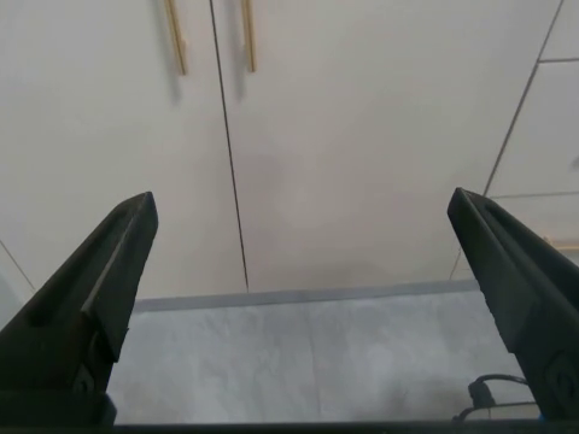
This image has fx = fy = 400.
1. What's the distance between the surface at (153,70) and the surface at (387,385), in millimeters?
665 mm
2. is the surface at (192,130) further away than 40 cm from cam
yes
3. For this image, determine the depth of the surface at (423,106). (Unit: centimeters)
54.7 cm
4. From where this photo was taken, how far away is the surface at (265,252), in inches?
28.6 in
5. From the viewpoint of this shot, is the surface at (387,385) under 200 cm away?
yes
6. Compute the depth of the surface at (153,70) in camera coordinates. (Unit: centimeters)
48.4 cm
